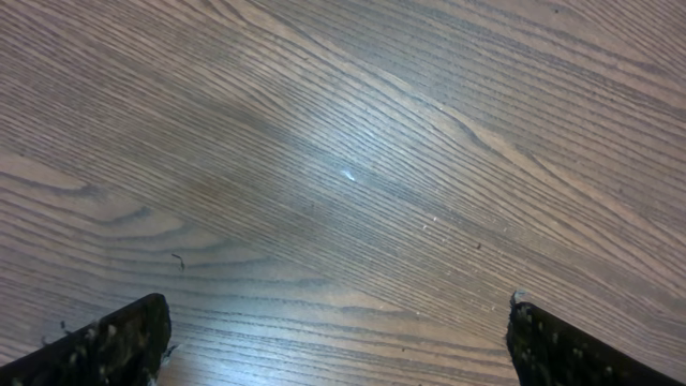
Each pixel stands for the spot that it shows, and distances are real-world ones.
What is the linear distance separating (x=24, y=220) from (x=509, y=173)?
1.187 ft

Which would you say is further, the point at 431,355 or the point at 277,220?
the point at 431,355

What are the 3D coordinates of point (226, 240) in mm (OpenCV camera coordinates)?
(-87, 35, 258)

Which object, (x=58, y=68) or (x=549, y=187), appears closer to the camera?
(x=58, y=68)

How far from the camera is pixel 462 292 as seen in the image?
29.4 centimetres

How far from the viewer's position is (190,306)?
259 mm

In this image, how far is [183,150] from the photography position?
24.7 cm

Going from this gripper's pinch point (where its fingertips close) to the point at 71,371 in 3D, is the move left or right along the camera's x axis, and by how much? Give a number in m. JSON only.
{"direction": "left", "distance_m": 0.048}

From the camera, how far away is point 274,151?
0.257 meters

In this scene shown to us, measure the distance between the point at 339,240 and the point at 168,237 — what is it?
4.92 inches

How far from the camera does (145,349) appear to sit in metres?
0.084

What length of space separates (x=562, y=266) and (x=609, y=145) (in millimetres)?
114

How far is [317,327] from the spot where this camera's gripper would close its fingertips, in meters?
0.197

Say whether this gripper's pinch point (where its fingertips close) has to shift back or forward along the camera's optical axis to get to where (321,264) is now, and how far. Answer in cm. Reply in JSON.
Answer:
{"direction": "forward", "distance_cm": 17.6}

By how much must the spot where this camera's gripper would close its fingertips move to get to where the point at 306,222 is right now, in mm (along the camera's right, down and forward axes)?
(-29, -12, 171)

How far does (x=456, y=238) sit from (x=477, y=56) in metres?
0.147

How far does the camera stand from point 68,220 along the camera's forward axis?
239mm

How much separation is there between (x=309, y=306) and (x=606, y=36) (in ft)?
1.094

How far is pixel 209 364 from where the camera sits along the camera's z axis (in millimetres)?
266

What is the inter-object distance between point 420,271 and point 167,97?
0.232 m

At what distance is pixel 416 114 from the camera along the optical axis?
271 mm

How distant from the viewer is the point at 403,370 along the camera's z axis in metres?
0.293

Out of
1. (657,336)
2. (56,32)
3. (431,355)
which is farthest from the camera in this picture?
(657,336)

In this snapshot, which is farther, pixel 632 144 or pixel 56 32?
pixel 632 144

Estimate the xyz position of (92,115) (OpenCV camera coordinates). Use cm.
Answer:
(-17.1, -5.3, 23.5)

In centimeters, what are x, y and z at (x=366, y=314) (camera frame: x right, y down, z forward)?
(1.7, 9.8, 28.2)

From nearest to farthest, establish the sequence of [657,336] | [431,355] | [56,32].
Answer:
[56,32] < [431,355] < [657,336]
